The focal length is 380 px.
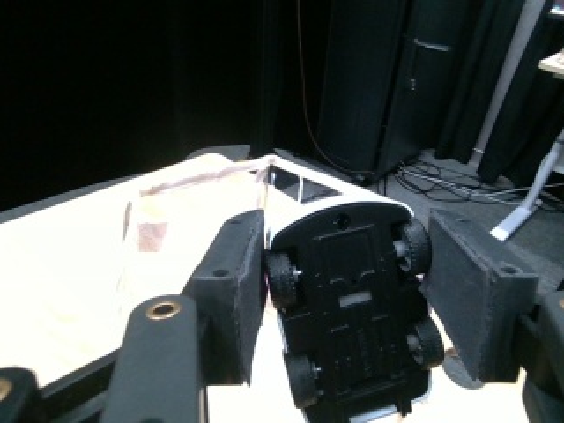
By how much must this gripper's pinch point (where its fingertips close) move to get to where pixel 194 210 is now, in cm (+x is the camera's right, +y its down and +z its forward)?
(-9.7, -0.9, 24.6)

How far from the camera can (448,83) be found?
1.954 meters

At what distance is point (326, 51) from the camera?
5.146 feet

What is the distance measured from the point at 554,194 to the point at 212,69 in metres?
1.754

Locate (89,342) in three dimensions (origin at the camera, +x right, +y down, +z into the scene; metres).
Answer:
(-0.193, 0.132, 0.398)

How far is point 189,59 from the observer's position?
4.577 ft

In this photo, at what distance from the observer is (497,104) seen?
6.371ft

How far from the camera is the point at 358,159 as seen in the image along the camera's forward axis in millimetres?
1788

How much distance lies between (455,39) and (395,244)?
6.661 feet

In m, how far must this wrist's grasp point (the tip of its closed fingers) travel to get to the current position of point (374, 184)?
1.831

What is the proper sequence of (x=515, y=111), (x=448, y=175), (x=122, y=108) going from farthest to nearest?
(x=448, y=175) → (x=515, y=111) → (x=122, y=108)

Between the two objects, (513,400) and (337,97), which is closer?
(513,400)

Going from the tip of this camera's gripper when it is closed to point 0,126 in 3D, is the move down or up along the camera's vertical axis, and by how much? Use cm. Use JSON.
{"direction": "up", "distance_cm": 23.3}

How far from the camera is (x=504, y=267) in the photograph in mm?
69

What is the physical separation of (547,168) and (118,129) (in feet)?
5.749

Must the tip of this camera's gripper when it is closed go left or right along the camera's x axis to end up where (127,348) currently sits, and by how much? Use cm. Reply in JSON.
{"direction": "left", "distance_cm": 4.1}

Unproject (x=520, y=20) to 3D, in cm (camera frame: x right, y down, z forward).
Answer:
(112.0, -89.8, 169.9)

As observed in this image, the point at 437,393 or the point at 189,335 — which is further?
the point at 437,393

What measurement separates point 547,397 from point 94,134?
1.385m

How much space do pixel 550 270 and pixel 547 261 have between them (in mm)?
56

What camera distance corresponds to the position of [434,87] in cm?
184.1

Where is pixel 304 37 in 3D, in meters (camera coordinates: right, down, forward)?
(0.090, -0.694, 1.523)

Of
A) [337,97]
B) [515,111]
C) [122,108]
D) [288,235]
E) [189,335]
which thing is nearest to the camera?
[189,335]

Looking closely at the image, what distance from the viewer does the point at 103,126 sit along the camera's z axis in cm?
127.1

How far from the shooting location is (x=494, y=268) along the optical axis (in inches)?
2.69

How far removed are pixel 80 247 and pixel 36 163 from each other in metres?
0.826

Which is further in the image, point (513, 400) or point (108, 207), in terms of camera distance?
point (108, 207)
